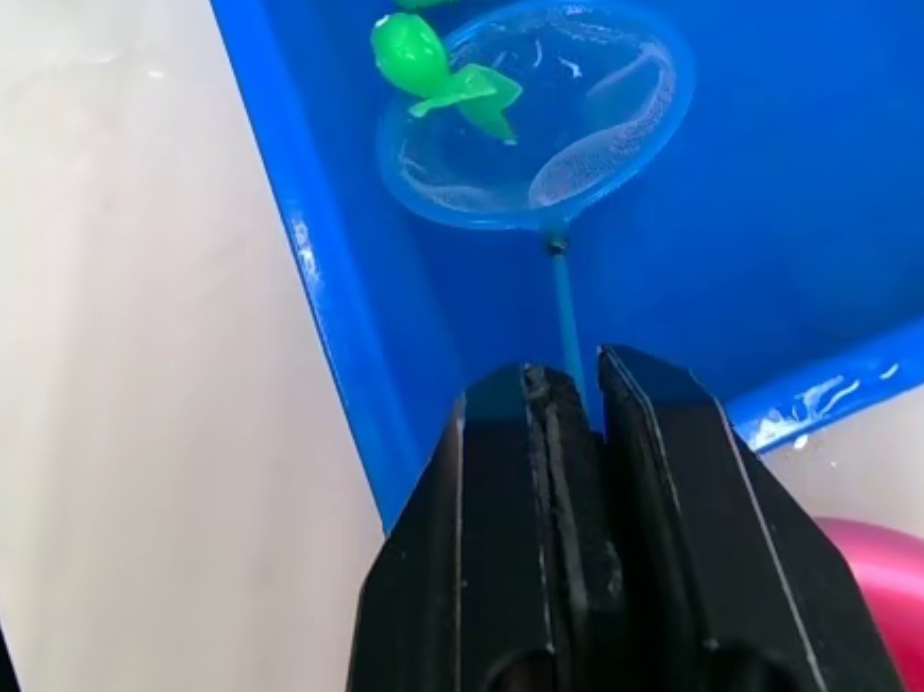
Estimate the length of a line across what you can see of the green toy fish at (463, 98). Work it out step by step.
True size ≈ 3.9 cm
Endpoints: (372, 35), (513, 133)
Size in the image = sqrt((513 - 372)^2 + (133 - 35)^2) = 172 px
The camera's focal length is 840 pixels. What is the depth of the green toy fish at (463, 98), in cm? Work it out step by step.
Depth = focal length * true size / size in the image = 840 * 3.9 / 172 = 19.0 cm
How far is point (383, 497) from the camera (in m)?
0.124
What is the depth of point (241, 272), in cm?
23.0
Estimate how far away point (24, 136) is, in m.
0.255
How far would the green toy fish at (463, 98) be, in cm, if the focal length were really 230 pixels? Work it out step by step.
Depth = focal length * true size / size in the image = 230 * 3.9 / 172 = 5.2 cm
